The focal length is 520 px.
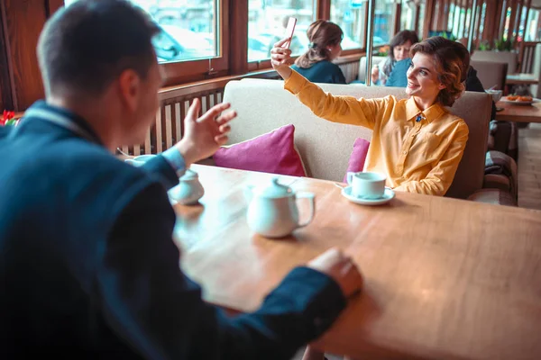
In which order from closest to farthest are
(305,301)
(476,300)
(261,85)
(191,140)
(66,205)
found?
(66,205) → (305,301) → (476,300) → (191,140) → (261,85)

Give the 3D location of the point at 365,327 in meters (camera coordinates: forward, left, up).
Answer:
(0.87, -0.16, -0.24)

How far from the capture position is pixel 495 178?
2.25 meters

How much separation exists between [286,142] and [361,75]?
3971 millimetres

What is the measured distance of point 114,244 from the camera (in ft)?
2.05

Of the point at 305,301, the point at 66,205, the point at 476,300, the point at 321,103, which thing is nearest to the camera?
the point at 66,205

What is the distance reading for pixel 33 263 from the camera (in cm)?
66

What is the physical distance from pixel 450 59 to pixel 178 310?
1698mm

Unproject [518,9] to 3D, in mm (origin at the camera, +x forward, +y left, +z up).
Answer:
(9484, -4476, 3090)

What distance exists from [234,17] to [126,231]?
324 cm

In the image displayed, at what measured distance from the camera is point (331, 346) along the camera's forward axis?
0.86 metres

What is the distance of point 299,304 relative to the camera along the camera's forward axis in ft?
2.60

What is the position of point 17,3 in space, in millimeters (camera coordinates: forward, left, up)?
(2053, 990, 694)

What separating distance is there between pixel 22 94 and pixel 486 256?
6.15 ft

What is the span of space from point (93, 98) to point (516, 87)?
7918mm

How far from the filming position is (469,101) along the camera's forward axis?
2189 millimetres

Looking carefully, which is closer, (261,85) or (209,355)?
(209,355)

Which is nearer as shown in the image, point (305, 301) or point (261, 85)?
point (305, 301)

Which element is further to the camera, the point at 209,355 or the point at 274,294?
the point at 274,294

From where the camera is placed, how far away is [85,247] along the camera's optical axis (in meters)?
0.63

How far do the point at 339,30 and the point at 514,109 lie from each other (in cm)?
134

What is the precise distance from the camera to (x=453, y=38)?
625 cm

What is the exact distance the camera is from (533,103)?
3.87 meters
